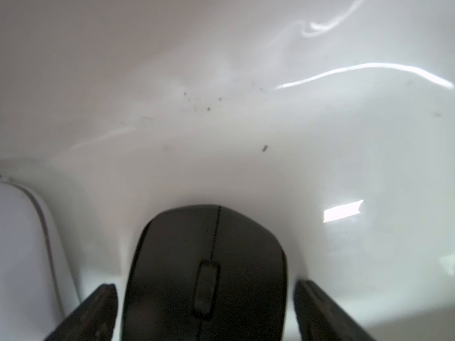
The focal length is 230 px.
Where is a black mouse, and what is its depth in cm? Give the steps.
Position in the image: (203, 307)
Edges: (127, 281), (286, 281)
Size in the image = 286 − 127 = 159 px
Physical size ≈ 5.7 cm
Depth = focal length × physical size ÷ size in the image = 230 × 5.7 ÷ 159 = 8.2 cm
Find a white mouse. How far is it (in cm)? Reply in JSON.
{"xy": [3, 282], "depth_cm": 8.6}
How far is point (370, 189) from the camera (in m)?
0.079
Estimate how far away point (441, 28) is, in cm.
6.4
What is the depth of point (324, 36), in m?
0.068
